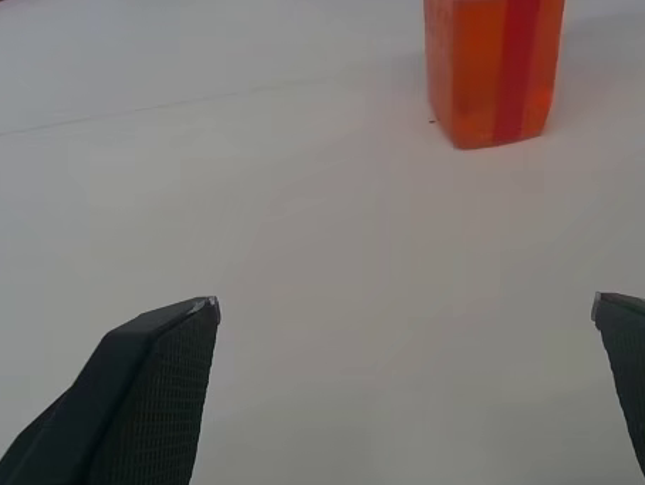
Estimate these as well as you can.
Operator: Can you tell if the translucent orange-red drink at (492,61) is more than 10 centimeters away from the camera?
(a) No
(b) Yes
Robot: b
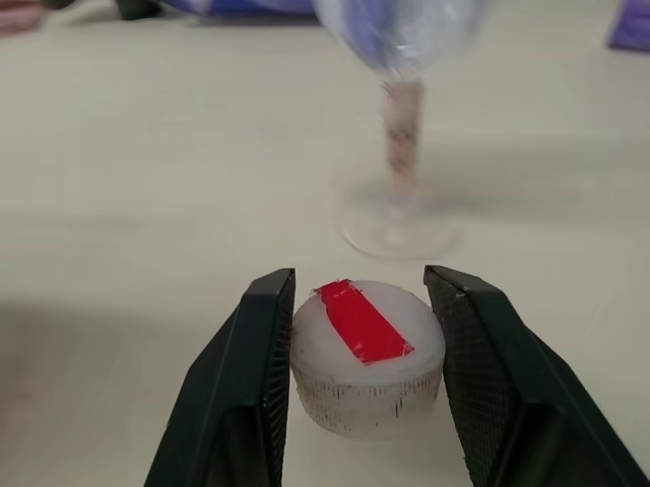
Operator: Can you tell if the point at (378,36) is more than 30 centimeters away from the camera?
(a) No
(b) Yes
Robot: a
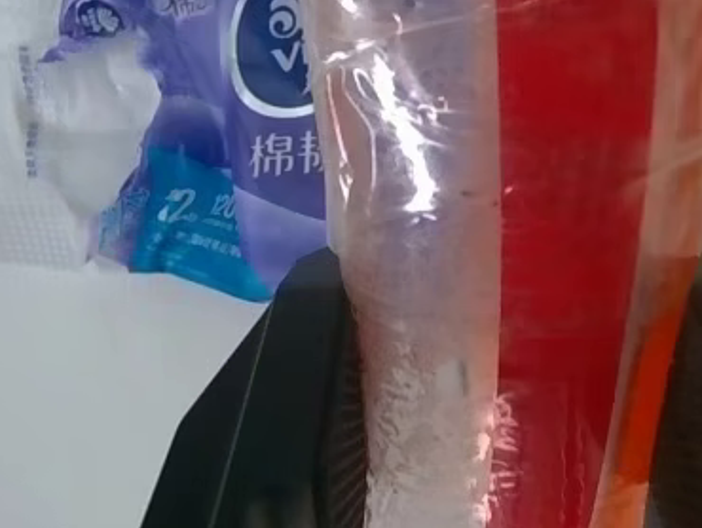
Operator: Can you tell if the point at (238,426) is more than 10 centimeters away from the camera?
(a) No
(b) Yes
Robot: a
